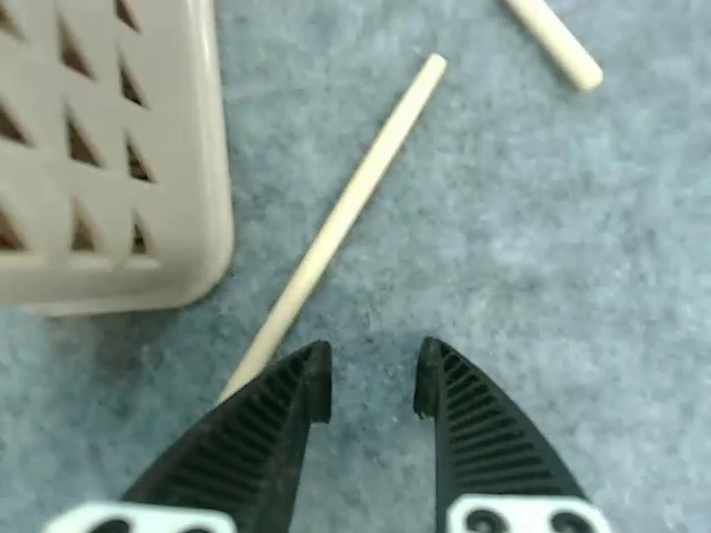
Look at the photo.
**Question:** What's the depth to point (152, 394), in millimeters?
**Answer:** 134

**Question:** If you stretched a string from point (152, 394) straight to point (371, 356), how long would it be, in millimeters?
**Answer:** 60

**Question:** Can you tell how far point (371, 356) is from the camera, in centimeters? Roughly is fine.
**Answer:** 12

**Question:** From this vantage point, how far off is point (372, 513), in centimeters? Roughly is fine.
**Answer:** 12

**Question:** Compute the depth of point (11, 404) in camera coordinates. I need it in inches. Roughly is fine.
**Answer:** 6

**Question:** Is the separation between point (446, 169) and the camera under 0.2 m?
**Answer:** yep

